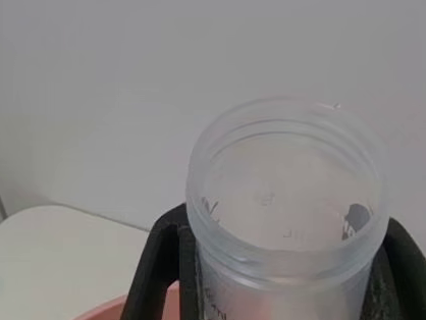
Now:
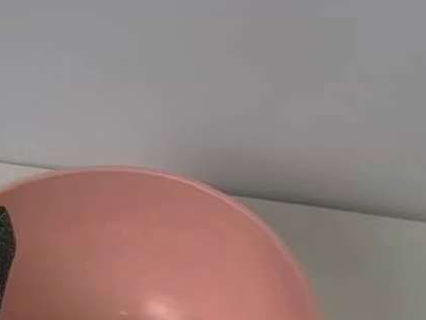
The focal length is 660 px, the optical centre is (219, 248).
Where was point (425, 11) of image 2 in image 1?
out of view
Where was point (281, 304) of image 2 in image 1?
out of view
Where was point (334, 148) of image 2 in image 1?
out of view
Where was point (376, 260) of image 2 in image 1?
out of view
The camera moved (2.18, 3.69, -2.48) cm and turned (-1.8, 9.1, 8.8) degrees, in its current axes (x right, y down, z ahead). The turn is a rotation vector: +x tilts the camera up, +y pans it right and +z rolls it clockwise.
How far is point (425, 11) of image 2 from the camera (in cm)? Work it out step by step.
In image 1: out of view, so can't triangulate
Depth ≈ 25.8 cm
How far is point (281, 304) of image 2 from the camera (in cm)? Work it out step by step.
In image 1: out of view, so can't triangulate
Depth ≈ 23.7 cm
